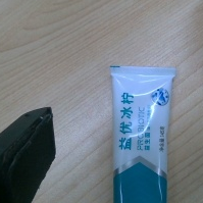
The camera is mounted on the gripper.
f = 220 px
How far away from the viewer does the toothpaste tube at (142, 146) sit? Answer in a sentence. The scene depth at the toothpaste tube at (142, 146) is 14.2 centimeters.
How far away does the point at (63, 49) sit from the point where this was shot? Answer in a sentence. The distance between the lens and the point at (63, 49) is 17.8 centimeters.
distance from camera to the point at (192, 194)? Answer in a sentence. The point at (192, 194) appears at a camera distance of 14.8 centimeters.
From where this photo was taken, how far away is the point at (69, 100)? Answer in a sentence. The distance between the lens and the point at (69, 100) is 17.2 centimeters.
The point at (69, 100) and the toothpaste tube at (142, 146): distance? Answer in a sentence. The distance from the point at (69, 100) to the toothpaste tube at (142, 146) is 6.6 centimeters.
